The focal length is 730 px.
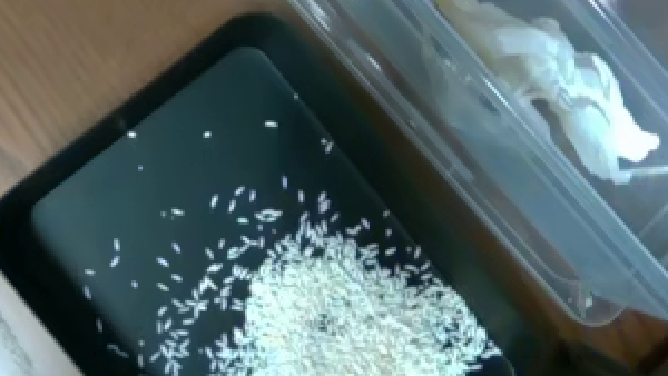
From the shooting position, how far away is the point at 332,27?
40.8 cm

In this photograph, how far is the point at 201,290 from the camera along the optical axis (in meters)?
0.39

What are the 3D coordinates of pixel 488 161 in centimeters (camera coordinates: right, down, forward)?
(8.1, -1.5, 41.0)

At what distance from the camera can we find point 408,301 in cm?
41.9

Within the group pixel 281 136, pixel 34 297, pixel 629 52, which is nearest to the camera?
pixel 34 297

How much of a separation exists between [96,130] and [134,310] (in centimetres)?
9.8

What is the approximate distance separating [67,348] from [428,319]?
197 millimetres

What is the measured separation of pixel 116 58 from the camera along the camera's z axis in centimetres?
37.9

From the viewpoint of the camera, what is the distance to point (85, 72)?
37.5 cm

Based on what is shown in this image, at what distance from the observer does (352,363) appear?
0.41m

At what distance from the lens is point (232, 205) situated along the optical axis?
39.3cm

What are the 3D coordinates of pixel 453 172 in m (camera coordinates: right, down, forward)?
(0.064, -0.010, 0.424)

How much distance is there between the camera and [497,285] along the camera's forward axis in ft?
1.43

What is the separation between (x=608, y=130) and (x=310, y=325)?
0.619 feet

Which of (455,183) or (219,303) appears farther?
(455,183)

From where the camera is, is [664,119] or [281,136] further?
[664,119]

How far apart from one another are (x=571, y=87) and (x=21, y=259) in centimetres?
29.9

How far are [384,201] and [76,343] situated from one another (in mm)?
184

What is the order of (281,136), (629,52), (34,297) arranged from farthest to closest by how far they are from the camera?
1. (629,52)
2. (281,136)
3. (34,297)

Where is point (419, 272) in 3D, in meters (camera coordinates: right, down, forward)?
(0.045, 0.046, 0.422)

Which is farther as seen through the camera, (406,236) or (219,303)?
(406,236)

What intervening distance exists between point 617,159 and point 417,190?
105mm

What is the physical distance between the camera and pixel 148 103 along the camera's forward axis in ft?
1.25
